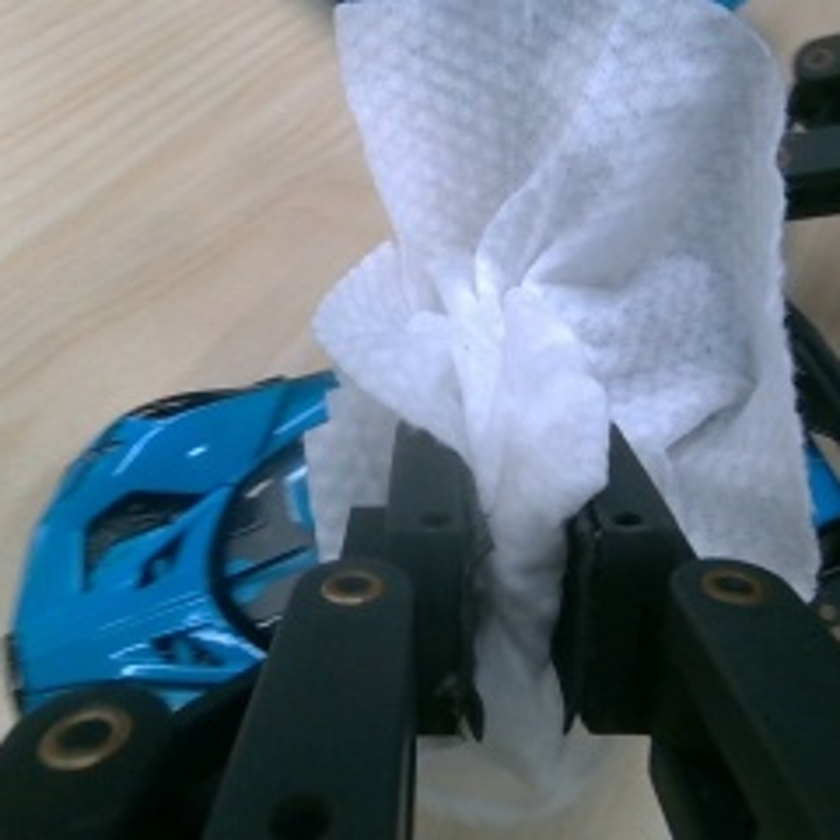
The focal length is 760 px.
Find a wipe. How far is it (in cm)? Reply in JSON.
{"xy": [565, 306], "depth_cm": 10.3}
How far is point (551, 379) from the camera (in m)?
0.092
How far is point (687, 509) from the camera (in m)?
0.093
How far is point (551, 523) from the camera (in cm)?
8.4
